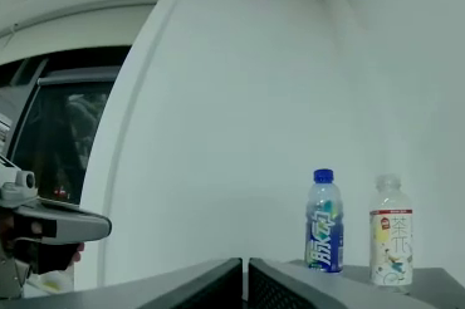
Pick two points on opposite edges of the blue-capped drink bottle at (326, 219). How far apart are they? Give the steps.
Actual size ≈ 6.5 cm
Endpoints: (305, 219), (342, 220)
Size in the image = √((342 − 305)² + (220 − 219)²) = 37 px
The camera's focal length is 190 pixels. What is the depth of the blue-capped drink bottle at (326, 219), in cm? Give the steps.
Distance = focal length × actual size ÷ size in the image = 190 × 6.5 ÷ 37 = 33.4 cm
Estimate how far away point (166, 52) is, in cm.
70.9
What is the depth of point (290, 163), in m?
0.65
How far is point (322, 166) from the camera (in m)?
0.66
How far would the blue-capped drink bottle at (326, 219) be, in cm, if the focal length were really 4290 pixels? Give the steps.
Distance = focal length × actual size ÷ size in the image = 4290 × 6.5 ÷ 37 = 753.6 cm
